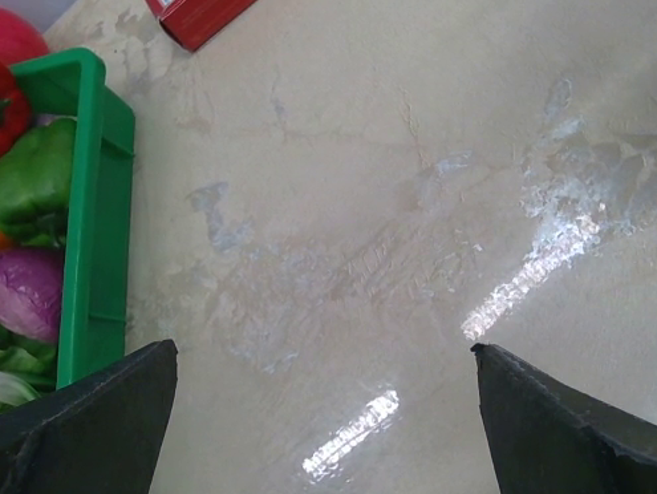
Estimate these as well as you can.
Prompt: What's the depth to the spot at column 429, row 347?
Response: ~0.305 m.

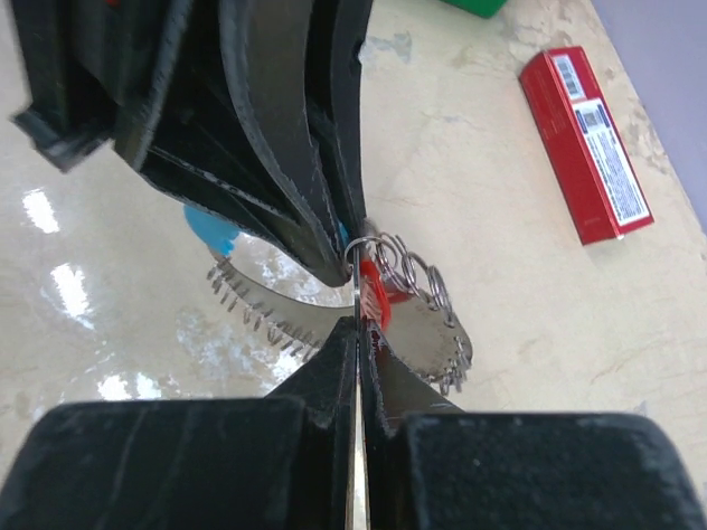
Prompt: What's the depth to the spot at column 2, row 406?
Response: ~0.294 m.

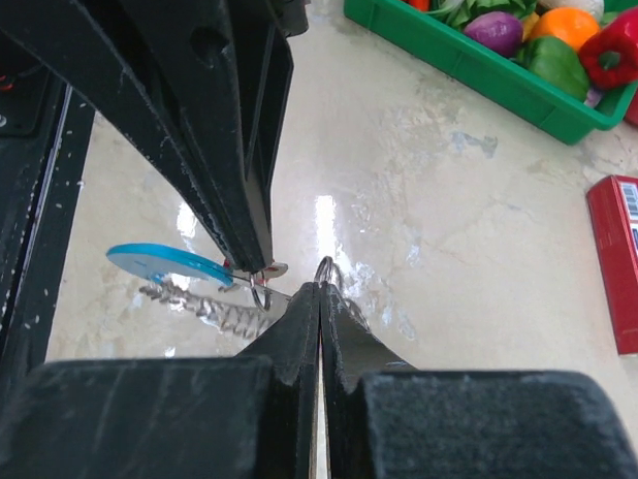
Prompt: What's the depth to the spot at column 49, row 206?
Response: ~0.412 m.

